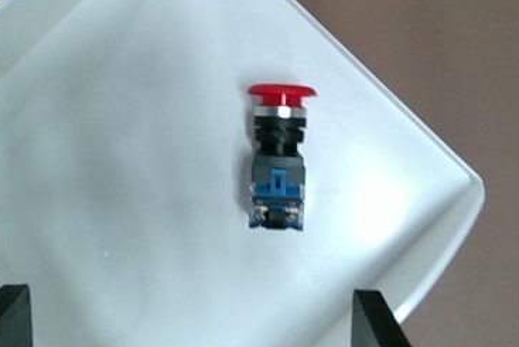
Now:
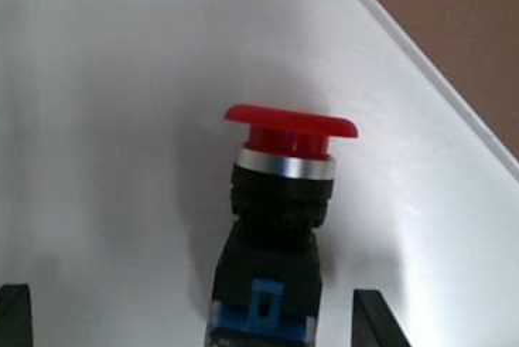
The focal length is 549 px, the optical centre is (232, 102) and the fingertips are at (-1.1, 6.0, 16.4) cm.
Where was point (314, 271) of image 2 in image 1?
[301, 163]
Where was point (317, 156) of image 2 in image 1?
[297, 105]
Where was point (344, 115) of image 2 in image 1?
[309, 85]
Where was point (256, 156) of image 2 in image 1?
[265, 108]
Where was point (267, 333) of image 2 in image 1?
[281, 196]
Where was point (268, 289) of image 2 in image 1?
[279, 174]
